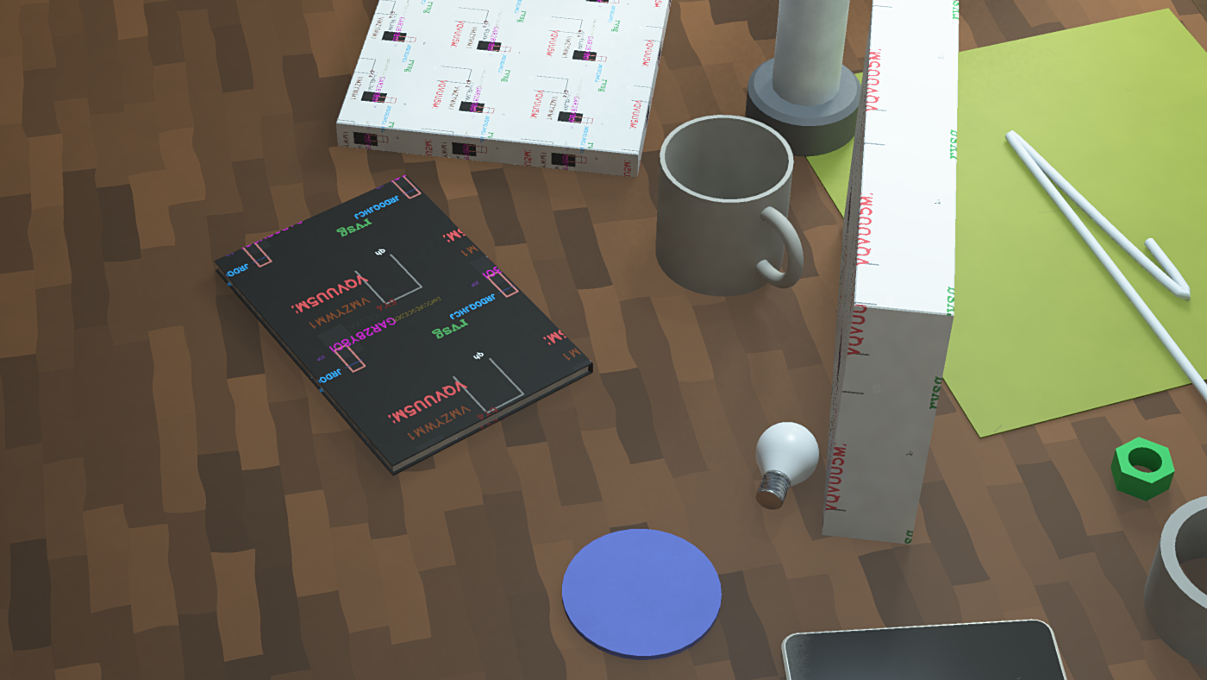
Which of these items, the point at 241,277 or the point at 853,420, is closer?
the point at 853,420

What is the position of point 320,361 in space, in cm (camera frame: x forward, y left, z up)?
(136.1, 17.8, -1.3)

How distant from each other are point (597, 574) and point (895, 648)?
0.176m

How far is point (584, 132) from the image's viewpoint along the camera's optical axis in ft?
4.925

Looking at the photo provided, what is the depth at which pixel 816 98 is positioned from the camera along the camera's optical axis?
1.500m

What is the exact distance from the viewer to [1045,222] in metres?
1.476

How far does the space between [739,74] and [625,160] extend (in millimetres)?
143

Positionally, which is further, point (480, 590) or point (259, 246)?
point (259, 246)

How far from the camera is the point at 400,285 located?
141.0 cm

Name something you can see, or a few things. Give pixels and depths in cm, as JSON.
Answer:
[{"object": "box", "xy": [894, 272], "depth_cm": 116.1}, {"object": "mug", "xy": [720, 229], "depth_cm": 137.9}]

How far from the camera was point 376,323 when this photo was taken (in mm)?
1386

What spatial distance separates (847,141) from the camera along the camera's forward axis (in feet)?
4.995

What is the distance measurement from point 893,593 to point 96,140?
654 mm

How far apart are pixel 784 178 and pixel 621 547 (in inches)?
10.70

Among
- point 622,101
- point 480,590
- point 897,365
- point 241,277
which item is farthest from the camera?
point 622,101

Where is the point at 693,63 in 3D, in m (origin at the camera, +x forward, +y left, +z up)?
(1.592, -0.066, 0.203)

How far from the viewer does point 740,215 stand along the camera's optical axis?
1.371m

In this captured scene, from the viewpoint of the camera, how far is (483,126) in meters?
1.504
